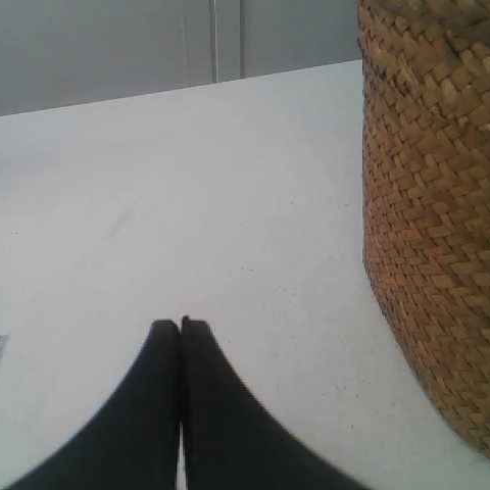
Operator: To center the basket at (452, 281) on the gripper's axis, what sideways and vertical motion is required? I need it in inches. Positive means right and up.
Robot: 5, -1
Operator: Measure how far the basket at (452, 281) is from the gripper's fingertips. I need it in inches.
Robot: 6
